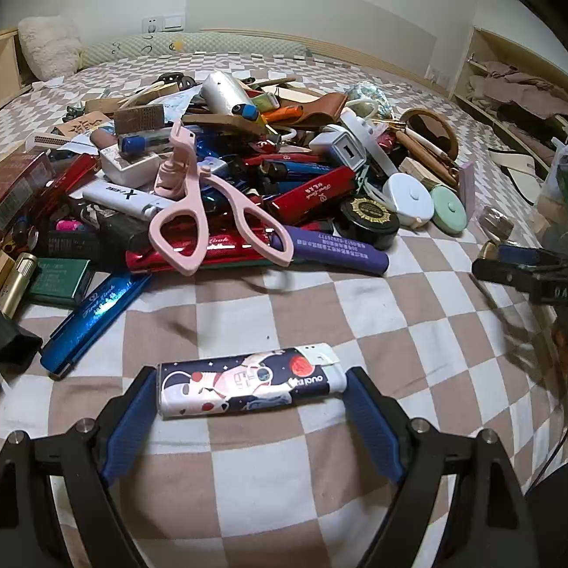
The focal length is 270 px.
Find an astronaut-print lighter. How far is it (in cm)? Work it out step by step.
Position in the image: (251, 380)
Endpoints: (246, 354), (254, 412)
Size in the image = sqrt((254 - 246)^2 + (412 - 354)^2) = 59 px
Physical size: about 2.5 cm
Depth = focal length * physical size / size in the image = 270 * 2.5 / 59 = 11.4 cm
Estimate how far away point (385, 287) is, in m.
0.154
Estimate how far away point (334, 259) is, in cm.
15.3
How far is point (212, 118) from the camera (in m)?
0.181
